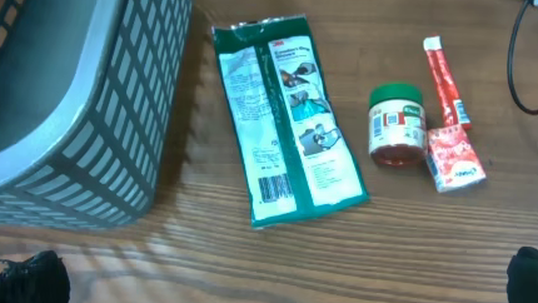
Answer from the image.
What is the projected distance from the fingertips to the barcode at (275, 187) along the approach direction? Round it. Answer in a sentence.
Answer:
The forward distance from the fingertips along the gripper's axis to the barcode at (275, 187) is 32 cm.
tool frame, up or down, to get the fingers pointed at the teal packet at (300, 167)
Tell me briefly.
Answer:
You'd move down.
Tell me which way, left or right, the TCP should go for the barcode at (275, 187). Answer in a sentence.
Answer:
Aligning the TCP with the barcode at (275, 187) requires a shift to the left.
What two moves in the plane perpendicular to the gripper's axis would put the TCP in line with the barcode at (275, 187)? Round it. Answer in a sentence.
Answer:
Move the gripper 3 cm to the left and 20 cm down.
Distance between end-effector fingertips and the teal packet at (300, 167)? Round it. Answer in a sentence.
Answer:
The gap between the jaw tips and the teal packet is about 39 cm.
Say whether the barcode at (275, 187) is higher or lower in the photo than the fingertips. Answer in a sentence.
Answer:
In the photo, the barcode at (275, 187) appears higher than the fingertips.
